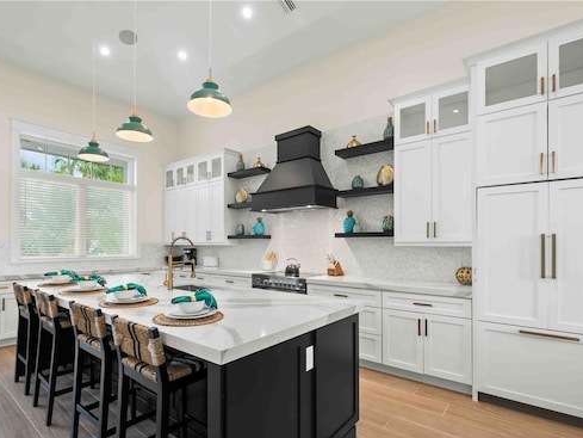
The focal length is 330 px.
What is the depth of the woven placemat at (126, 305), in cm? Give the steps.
Opposite edges: (99, 304), (158, 300)
True size ≈ 38.4 cm
Apparent size = √((158 - 99)² + (304 - 300)²) = 59 px
Distance = focal length × true size / apparent size = 330 × 38.4 / 59 = 214.8 cm
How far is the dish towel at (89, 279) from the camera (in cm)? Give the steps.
Opposite edges: (71, 278), (106, 281)
True size ≈ 31.3 cm
Apparent size = √((106 - 71)² + (281 - 278)²) = 35 px
Distance = focal length × true size / apparent size = 330 × 31.3 / 35 = 295.1 cm
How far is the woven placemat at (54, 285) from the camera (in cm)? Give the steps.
Opposite edges: (37, 285), (75, 285)
True size ≈ 34.2 cm
Apparent size = 75 - 37 = 38 px
Distance = focal length × true size / apparent size = 330 × 34.2 / 38 = 297.0 cm
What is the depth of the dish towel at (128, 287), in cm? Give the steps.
Opposite edges: (106, 290), (146, 292)
True size ≈ 27.6 cm
Apparent size = √((146 - 106)² + (292 - 290)²) = 40 px
Distance = focal length × true size / apparent size = 330 × 27.6 / 40 = 227.7 cm
